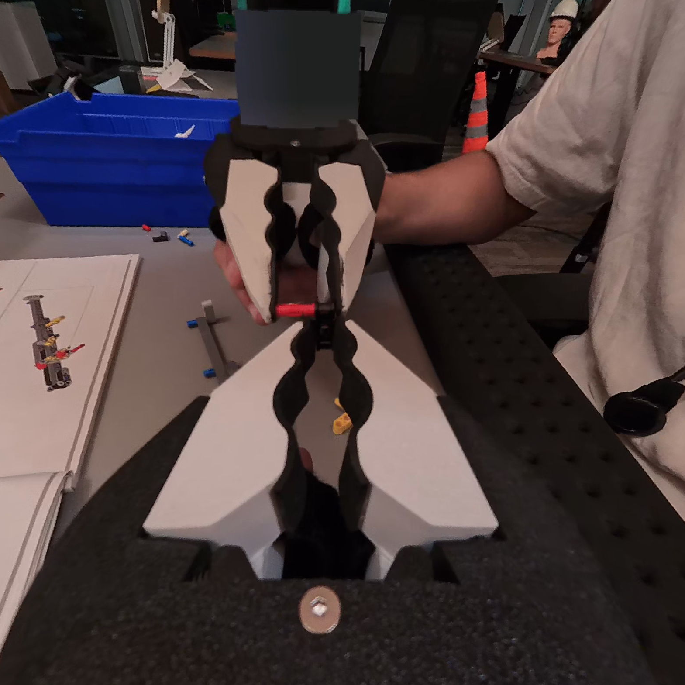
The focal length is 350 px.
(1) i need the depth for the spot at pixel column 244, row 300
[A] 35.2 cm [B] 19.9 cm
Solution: B
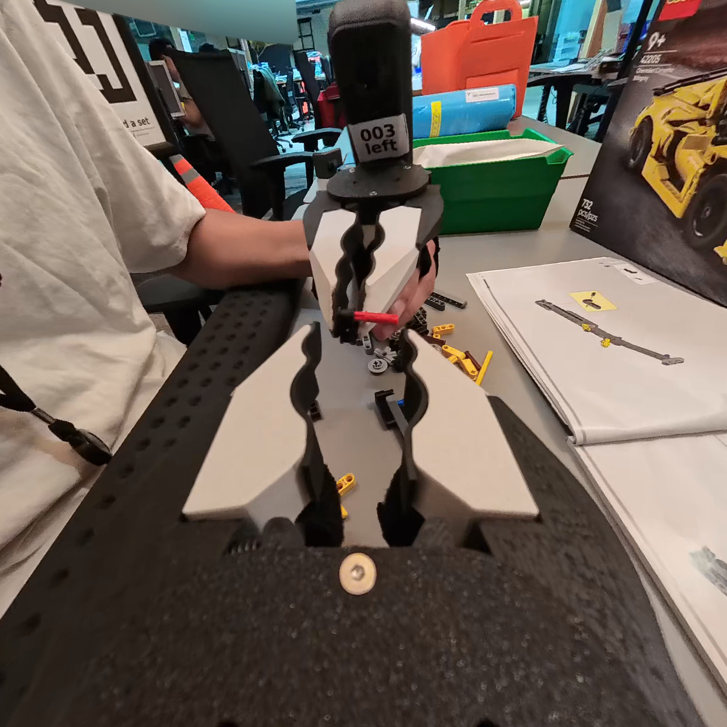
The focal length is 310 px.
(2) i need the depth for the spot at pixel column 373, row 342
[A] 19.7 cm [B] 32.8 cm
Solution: B
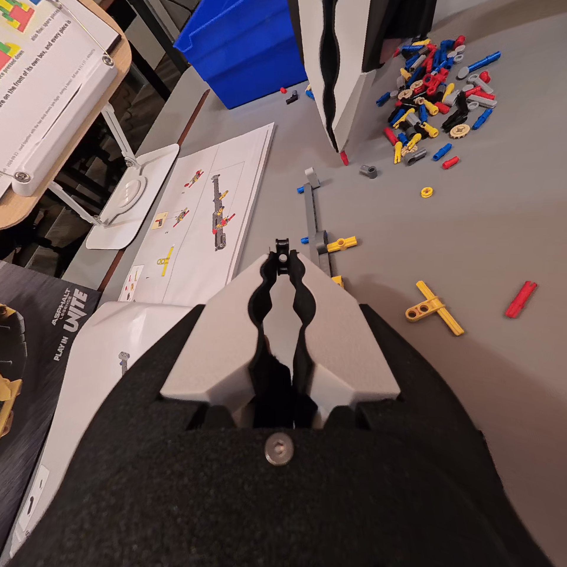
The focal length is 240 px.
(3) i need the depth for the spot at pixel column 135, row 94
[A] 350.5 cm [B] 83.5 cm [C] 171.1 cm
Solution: A
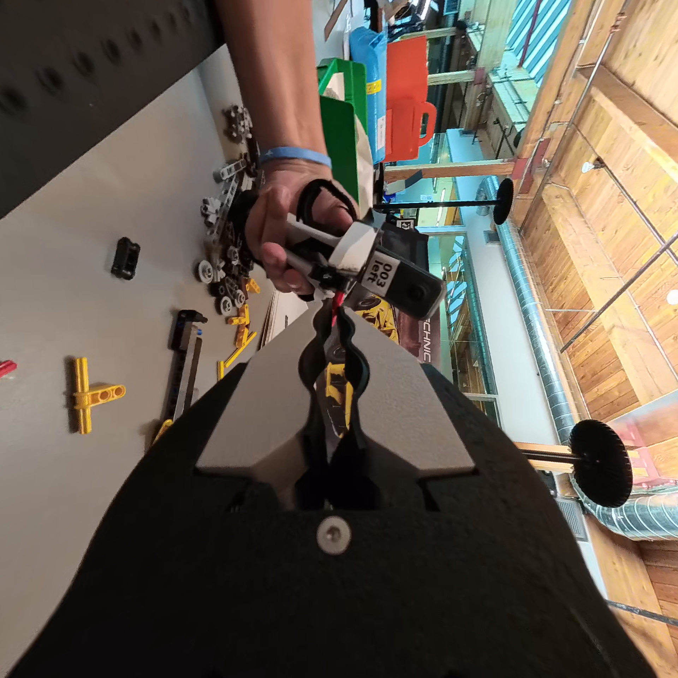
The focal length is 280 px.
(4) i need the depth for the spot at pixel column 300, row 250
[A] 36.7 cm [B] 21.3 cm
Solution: B
